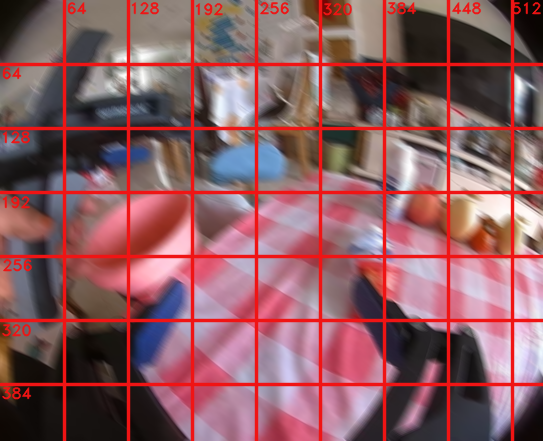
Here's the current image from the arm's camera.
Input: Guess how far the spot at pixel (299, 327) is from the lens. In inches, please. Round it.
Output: 8 inches
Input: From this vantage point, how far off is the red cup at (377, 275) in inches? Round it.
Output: 8 inches
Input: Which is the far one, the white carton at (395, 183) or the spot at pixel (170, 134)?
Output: the white carton at (395, 183)
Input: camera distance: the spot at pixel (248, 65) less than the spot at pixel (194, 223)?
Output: no
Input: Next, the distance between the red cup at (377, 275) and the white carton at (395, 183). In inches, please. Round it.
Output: 7 inches
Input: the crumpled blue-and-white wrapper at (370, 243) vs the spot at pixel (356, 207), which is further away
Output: the spot at pixel (356, 207)
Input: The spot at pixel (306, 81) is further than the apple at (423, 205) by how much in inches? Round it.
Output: 29 inches
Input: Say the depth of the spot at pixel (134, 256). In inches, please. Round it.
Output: 14 inches
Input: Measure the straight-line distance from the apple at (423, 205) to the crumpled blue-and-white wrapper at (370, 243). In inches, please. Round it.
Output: 6 inches
